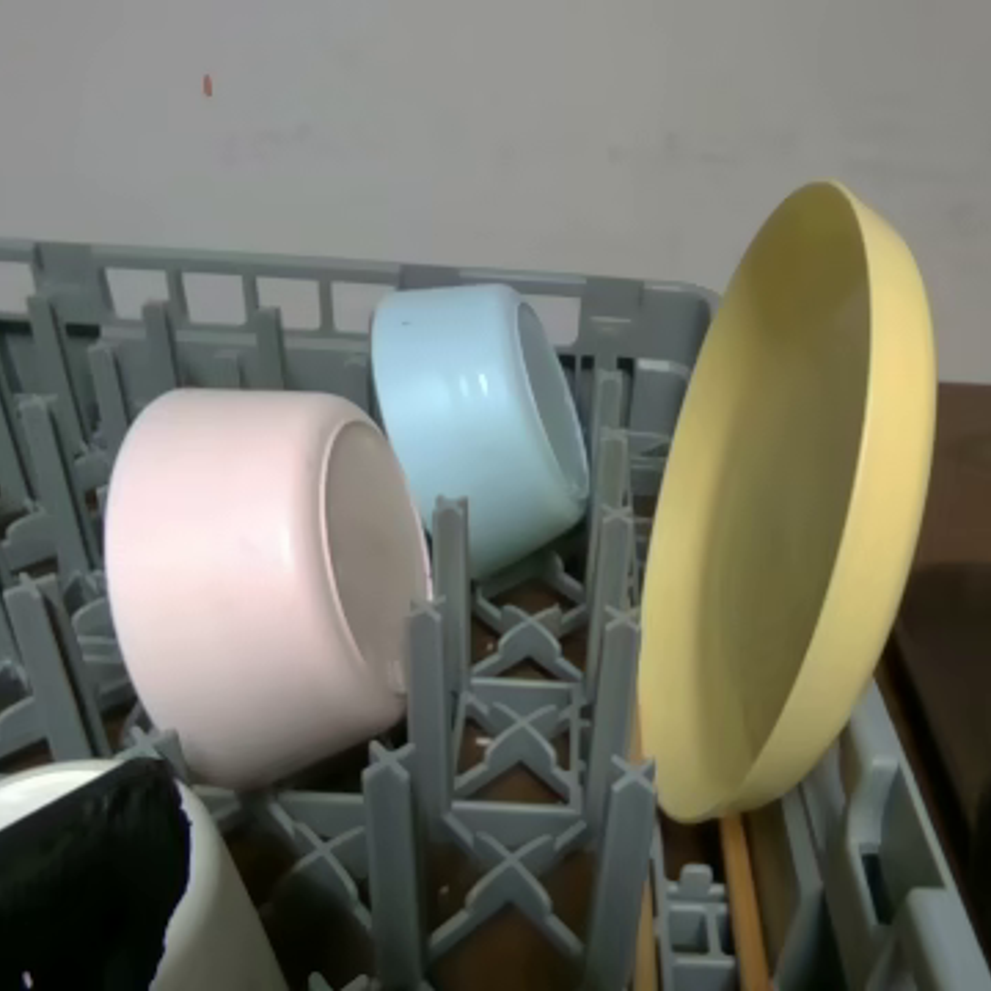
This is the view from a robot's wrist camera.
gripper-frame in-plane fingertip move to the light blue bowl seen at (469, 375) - left: 3.6 cm, then down: 2.7 cm
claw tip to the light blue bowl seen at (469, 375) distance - 23.2 cm
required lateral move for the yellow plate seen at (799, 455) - right
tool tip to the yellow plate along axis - 18.7 cm
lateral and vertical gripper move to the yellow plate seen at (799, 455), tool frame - right: 7.2 cm, then down: 4.0 cm
